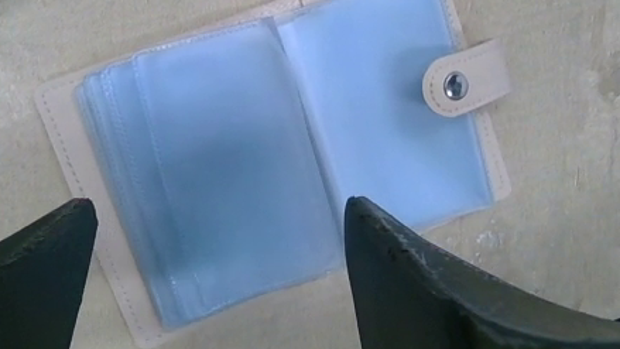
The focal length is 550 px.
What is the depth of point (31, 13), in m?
0.19
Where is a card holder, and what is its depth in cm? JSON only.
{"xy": [308, 85], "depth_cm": 20.8}
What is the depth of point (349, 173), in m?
0.21
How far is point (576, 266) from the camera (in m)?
0.23
